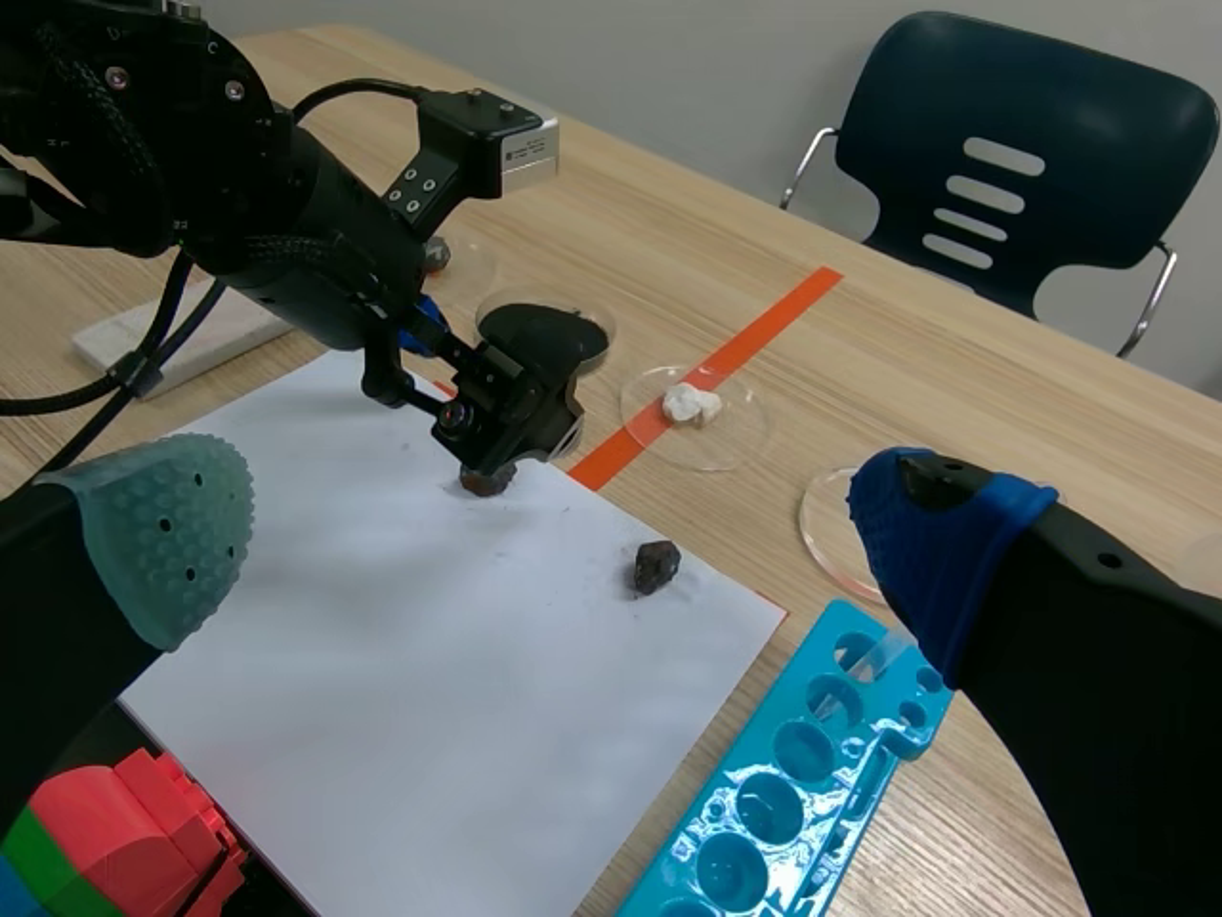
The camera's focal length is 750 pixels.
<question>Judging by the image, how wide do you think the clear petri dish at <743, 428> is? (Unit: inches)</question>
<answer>About 3.6 in.</answer>
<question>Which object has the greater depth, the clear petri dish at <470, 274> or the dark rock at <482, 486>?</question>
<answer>The clear petri dish.</answer>
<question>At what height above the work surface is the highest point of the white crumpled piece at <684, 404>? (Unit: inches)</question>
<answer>About 0.6 in.</answer>
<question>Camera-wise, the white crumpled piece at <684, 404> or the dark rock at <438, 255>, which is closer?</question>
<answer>The white crumpled piece.</answer>
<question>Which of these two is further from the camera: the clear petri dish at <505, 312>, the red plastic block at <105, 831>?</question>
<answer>The clear petri dish.</answer>
